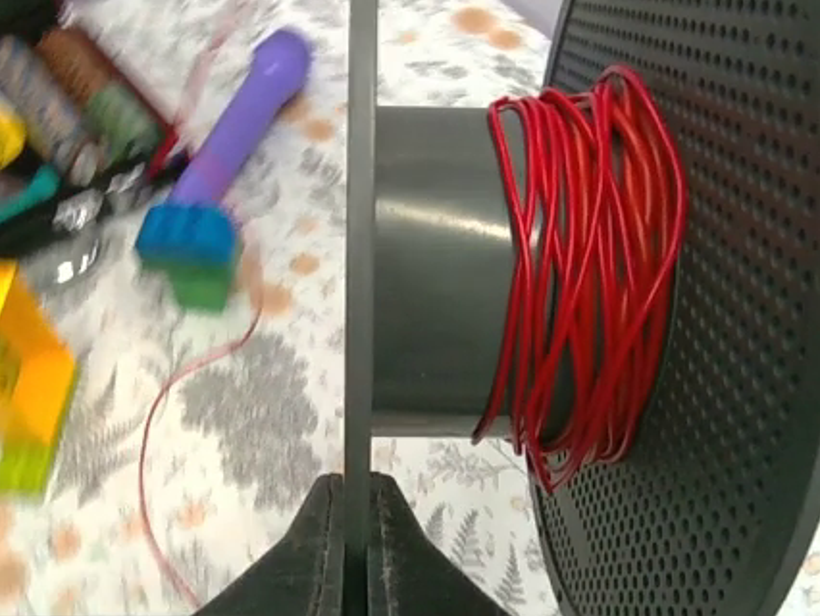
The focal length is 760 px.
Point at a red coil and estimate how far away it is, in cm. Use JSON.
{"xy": [599, 212], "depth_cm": 15.3}
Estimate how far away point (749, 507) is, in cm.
12.5
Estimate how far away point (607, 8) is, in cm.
18.8
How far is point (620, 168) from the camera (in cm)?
15.8
